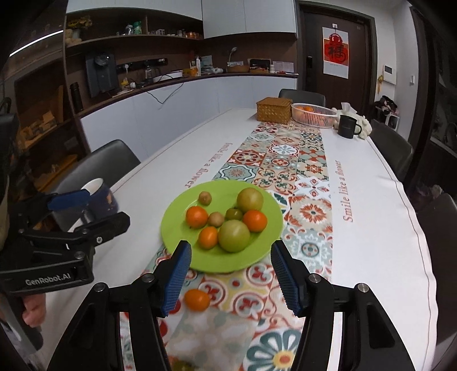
Question: Compared to the black mug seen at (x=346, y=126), does the wicker box seen at (x=272, y=110) lie to the left or the right in this wrist-camera image?
Answer: left

Question: Taking the green plate seen at (x=214, y=260) as the reference point, is the black mug to the right or to the left in the picture?
Answer: right

Question: Going by the image alone, is the orange seen at (x=256, y=221) on the right or the left of the black mug?
Answer: left

Question: In the image, should the wicker box seen at (x=272, y=110) move up or down to reach the green plate seen at (x=214, y=260)?
Answer: down

Question: If someone dragged the wicker box seen at (x=272, y=110) to the green plate seen at (x=214, y=260), would that drag bring the object closer to the camera or farther from it?
Answer: closer

Question: Compared with 100 mm, is the green plate seen at (x=214, y=260) wider?
Answer: yes

Question: Relative to the camera, is the orange seen at (x=256, y=221) closer or farther than the wicker box seen at (x=272, y=110)?
Answer: closer

